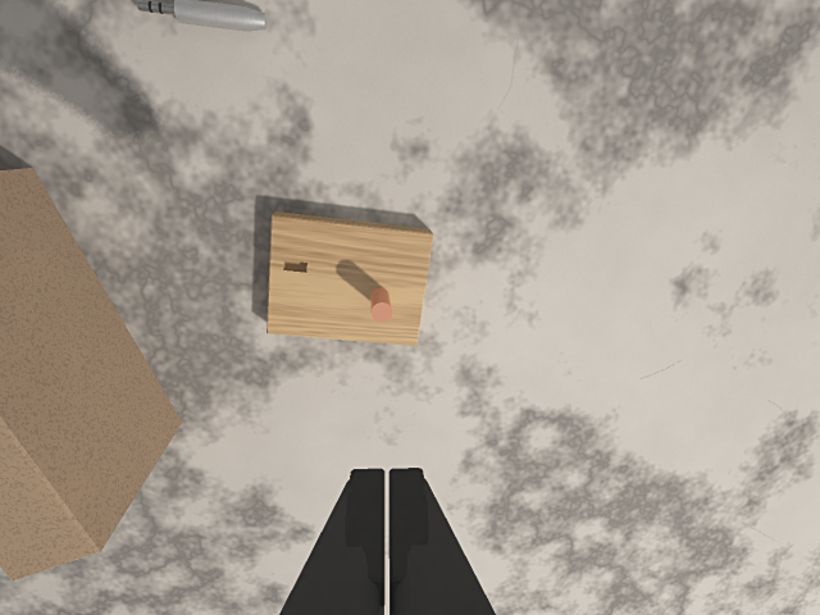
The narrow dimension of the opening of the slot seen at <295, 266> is 0.4 cm.
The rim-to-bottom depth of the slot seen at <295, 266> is 0.4 cm.
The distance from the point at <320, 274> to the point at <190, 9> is 10.8 cm.
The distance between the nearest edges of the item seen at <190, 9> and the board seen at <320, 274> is 6.8 cm.
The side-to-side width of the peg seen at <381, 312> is 0.9 cm.
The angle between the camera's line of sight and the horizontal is 70°.
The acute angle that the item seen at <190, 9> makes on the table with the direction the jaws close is 5°.
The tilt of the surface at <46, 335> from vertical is 0°.
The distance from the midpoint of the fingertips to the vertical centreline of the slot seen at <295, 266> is 4.3 cm.
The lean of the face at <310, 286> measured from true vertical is 90°.
